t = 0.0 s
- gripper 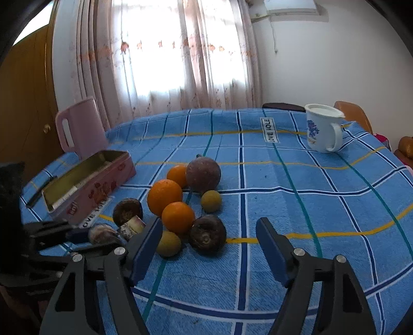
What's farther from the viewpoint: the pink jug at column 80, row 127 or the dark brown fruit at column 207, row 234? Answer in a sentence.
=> Out of the pink jug at column 80, row 127 and the dark brown fruit at column 207, row 234, the one further from the camera is the pink jug.
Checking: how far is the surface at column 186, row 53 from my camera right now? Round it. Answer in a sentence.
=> From the lens, the surface at column 186, row 53 is about 112 centimetres away.
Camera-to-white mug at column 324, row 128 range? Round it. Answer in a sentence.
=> The white mug at column 324, row 128 lies at roughly 26 centimetres from the camera.
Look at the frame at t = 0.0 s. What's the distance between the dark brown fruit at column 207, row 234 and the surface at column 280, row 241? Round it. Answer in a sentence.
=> Taking depth into account, the dark brown fruit at column 207, row 234 and the surface at column 280, row 241 are 8 centimetres apart.
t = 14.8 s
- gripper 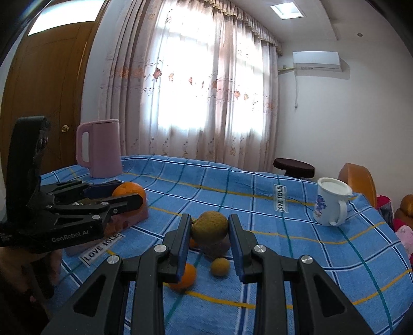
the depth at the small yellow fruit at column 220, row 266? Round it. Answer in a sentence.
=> Looking through the camera, the small yellow fruit at column 220, row 266 is about 18 centimetres away.
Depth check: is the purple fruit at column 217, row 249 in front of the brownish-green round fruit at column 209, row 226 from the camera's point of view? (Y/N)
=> N
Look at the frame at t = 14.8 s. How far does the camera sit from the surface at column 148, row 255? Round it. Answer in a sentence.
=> The camera is separated from the surface at column 148, row 255 by 7 centimetres.
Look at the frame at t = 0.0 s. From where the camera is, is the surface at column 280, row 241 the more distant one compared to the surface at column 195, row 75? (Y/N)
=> N
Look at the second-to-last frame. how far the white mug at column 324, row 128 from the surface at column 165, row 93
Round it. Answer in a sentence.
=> The distance separating the white mug at column 324, row 128 and the surface at column 165, row 93 is roughly 131 centimetres.
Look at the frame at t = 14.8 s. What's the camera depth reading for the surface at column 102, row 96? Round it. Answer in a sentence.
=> From where the picture was taken, the surface at column 102, row 96 is about 81 centimetres away.
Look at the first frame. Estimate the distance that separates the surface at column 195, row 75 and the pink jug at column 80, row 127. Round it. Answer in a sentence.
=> The actual distance between the surface at column 195, row 75 and the pink jug at column 80, row 127 is close to 123 centimetres.
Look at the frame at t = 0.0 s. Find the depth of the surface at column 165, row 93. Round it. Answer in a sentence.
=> The surface at column 165, row 93 is at a depth of 122 centimetres.
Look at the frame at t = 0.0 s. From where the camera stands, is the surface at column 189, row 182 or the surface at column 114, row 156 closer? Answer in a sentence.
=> Looking at the surface at column 189, row 182 and the surface at column 114, row 156, what sits nearer the lens is the surface at column 189, row 182.
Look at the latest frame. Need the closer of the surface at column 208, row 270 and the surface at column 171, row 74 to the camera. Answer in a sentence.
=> Looking at the surface at column 208, row 270 and the surface at column 171, row 74, what sits nearer the lens is the surface at column 208, row 270.
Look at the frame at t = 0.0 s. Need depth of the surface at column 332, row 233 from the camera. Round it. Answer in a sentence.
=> The surface at column 332, row 233 is at a depth of 13 centimetres.
